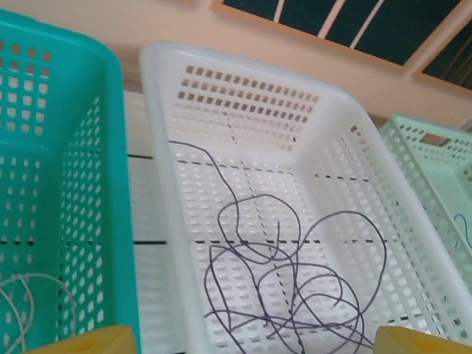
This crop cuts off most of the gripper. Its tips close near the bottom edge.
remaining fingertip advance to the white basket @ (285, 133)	40 centimeters
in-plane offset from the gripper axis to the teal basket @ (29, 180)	left 19 centimeters, down 6 centimeters
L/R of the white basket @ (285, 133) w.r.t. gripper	right
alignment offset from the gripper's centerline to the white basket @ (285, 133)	right 4 centimeters, down 7 centimeters
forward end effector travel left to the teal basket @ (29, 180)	23 centimeters
